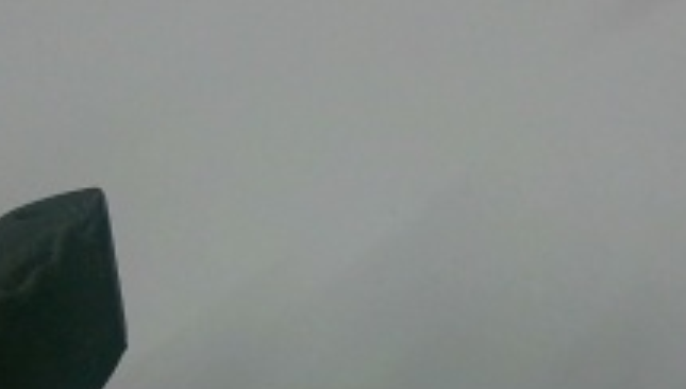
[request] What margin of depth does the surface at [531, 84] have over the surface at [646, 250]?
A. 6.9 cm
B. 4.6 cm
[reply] B. 4.6 cm
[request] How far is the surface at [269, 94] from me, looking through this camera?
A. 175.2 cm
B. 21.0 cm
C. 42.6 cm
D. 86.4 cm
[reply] B. 21.0 cm
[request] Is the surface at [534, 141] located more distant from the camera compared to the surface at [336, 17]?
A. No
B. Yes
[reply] A. No
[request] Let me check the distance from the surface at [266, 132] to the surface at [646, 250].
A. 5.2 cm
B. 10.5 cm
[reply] B. 10.5 cm
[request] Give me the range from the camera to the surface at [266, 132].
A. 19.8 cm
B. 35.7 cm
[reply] A. 19.8 cm
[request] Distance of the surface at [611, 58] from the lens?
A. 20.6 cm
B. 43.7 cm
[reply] A. 20.6 cm
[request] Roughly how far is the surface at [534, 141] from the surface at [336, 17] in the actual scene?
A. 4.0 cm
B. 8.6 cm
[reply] B. 8.6 cm
